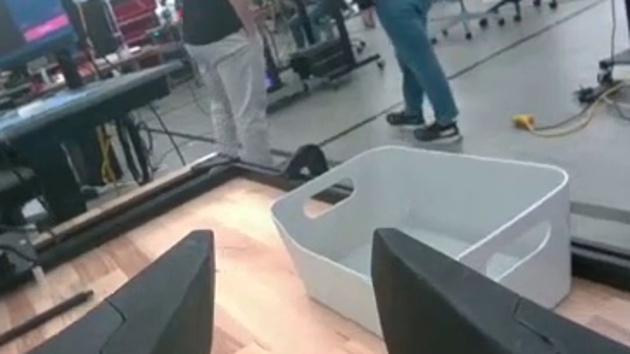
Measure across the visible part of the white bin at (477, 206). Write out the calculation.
True span ≈ 19.1 cm
Edge pixels: (291, 255), (568, 211)
Apparent span = √((568 - 291)² + (255 - 211)²) = 280 px
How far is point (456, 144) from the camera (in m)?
3.041
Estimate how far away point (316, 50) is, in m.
5.301
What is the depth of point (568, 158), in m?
2.476
